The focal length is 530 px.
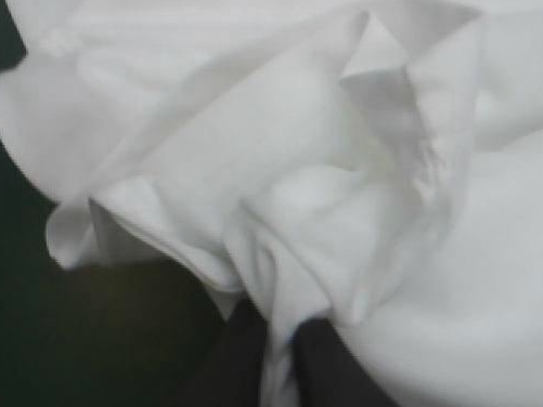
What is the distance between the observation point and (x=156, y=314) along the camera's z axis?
205mm

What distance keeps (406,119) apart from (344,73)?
0.03 metres

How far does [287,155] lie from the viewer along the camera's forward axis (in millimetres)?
171

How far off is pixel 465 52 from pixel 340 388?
13.6 centimetres

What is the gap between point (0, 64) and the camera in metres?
0.20

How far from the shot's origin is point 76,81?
0.587 ft

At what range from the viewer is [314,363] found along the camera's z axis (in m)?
0.09

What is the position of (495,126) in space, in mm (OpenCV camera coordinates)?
(75, -26, 179)

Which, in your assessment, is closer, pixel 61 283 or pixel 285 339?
pixel 285 339

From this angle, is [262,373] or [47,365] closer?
[262,373]

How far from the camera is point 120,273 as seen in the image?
203 mm

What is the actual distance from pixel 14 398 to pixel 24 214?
0.07 metres

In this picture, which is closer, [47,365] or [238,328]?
[238,328]

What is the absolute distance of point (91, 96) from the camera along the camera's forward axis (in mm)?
178

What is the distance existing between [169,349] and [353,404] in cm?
14.2

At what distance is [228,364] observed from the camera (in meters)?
0.09

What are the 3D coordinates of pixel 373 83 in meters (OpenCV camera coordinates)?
(0.034, -0.040, 0.178)

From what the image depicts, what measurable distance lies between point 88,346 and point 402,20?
6.60 inches

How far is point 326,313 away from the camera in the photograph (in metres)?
0.11

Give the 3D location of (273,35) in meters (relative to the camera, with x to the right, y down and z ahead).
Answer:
(0.001, -0.058, 0.182)

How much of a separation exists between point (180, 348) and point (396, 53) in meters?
0.13
